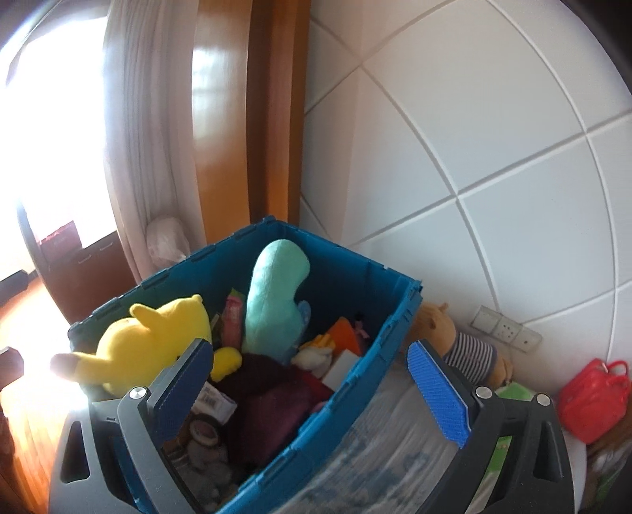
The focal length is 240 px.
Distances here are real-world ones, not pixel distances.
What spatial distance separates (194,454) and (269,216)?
53.7cm

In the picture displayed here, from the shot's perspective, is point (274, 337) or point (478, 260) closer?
point (274, 337)

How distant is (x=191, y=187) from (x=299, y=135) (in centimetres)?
81.6

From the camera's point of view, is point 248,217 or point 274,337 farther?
point 248,217

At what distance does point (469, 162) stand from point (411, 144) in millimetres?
144

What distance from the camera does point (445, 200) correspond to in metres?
0.51

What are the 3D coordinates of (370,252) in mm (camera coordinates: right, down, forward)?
(177, -54, 709)

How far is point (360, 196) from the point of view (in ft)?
2.10

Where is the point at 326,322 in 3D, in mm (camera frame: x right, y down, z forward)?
(41, 138, 628)

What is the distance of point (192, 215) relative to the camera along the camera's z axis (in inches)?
48.54

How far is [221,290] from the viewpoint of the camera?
52.2 cm

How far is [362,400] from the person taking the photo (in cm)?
27.1

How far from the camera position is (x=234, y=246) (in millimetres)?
521

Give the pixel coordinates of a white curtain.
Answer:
(142, 157)

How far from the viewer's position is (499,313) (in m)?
0.53

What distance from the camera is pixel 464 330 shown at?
620 millimetres

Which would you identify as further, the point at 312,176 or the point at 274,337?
the point at 312,176

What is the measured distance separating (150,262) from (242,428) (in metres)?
1.24
